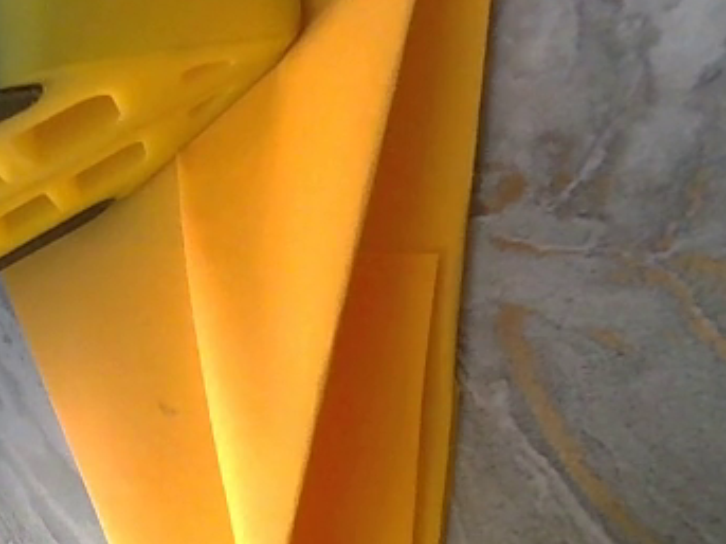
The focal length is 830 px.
* **depth at the paper at <274, 274>:** 9.6 centimeters
* **camera-to-point at <244, 214> distance:** 9.9 centimeters
* **dist the point at <286, 252> to the paper at <274, 274>:** 0.3 centimeters
* **the point at <172, 411> camera depth:** 11.2 centimeters
* **point-to-point distance the point at <172, 411>–the point at <244, 214>:** 3.2 centimeters
* **distance from camera to the point at <335, 94>:** 9.1 centimeters
